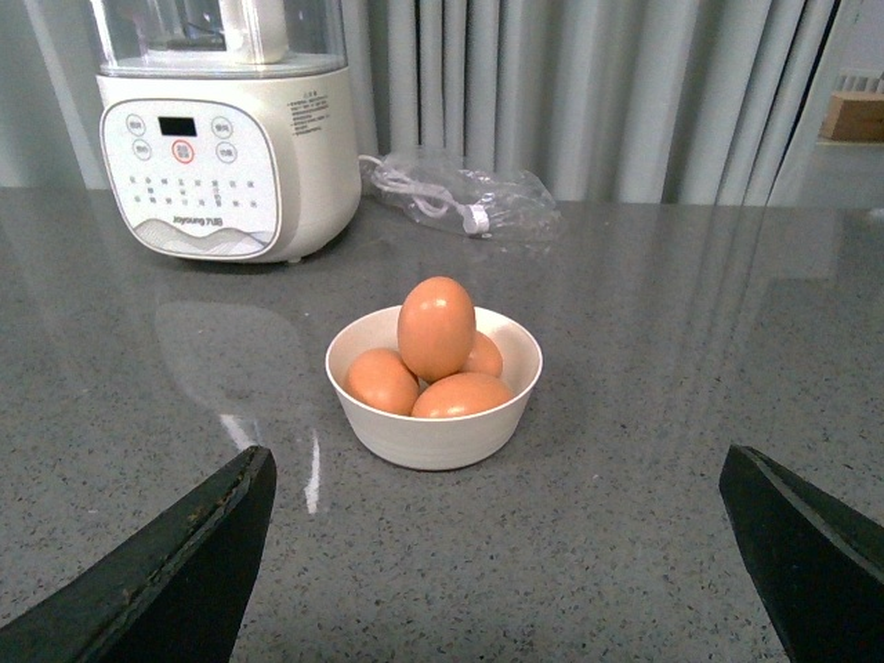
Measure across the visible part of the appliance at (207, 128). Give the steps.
True size ~ 21.4 cm
Edges: (102, 137), (352, 118)
Apparent size = sqrt((352 - 102)**2 + (137 - 118)**2) = 251 px
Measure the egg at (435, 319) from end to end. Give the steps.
True size ~ 5.6 cm
Edges: (435, 276), (435, 380)
Apparent size = 380 - 276 = 104 px
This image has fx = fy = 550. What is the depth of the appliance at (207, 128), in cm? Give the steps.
Distance = focal length * true size / apparent size = 550 * 21.4 / 251 = 46.9 cm
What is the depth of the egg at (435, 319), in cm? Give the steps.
Distance = focal length * true size / apparent size = 550 * 5.6 / 104 = 29.6 cm
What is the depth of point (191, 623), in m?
0.074
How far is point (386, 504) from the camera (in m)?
0.272
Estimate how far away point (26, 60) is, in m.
0.686
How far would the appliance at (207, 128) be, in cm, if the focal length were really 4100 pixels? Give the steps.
Distance = focal length * true size / apparent size = 4100 * 21.4 / 251 = 349.6 cm
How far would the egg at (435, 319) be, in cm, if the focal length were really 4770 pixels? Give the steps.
Distance = focal length * true size / apparent size = 4770 * 5.6 / 104 = 256.8 cm
